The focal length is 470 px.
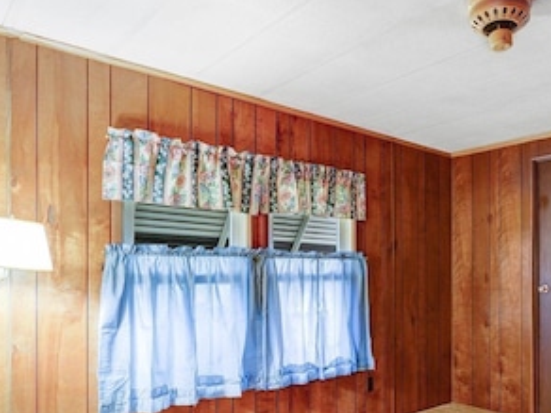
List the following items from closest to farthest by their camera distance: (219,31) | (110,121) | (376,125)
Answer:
(219,31), (110,121), (376,125)

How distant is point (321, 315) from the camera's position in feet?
10.7

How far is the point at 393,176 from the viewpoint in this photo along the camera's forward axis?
3.86 m

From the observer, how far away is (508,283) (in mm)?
3620

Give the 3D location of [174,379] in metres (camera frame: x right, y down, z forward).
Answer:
(-0.52, 0.96, 2.70)

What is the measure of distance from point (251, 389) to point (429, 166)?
2.42 metres

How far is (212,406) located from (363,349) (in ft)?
3.69

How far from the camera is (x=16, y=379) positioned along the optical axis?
247 cm

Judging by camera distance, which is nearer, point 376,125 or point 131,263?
point 131,263

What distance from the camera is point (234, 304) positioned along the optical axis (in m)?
2.93

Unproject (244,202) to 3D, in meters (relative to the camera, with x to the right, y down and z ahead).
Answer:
(-0.15, 0.00, 3.11)

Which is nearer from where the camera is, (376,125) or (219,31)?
(219,31)

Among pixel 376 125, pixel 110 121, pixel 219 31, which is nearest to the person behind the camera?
pixel 219 31

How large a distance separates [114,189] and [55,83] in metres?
0.55

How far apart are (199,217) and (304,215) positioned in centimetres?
73

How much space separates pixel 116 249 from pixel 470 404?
3111 mm

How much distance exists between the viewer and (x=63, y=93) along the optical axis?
2755 millimetres

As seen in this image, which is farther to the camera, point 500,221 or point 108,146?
point 500,221

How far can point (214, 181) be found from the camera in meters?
3.01

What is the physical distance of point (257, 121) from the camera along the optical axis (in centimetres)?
328

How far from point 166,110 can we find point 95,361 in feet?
4.61

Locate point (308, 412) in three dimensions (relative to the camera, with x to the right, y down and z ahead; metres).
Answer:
(0.24, 1.44, 3.19)

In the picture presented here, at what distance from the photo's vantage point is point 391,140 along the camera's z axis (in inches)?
153
